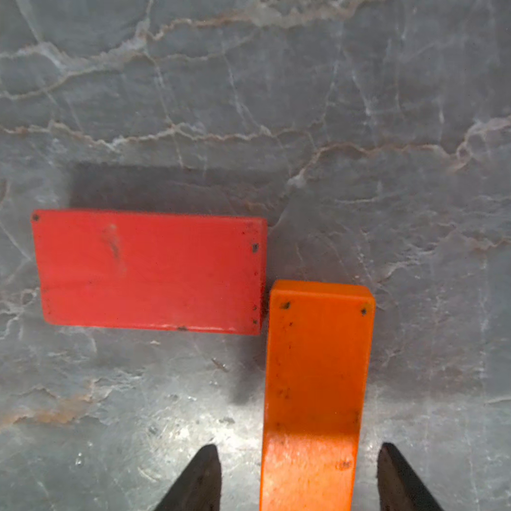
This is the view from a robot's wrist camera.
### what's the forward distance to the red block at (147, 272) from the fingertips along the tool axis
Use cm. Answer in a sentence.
Measured along the approach axis, the fingertips are short of the red block at (147, 272) by 1.9 cm.

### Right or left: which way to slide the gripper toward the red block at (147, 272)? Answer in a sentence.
With the gripper as reference, the red block at (147, 272) sits to the left.

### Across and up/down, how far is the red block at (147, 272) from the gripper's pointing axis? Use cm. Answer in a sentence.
To center the red block at (147, 272) on the tool axis, the gripper moves 4.2 cm to the left and 5.0 cm up.

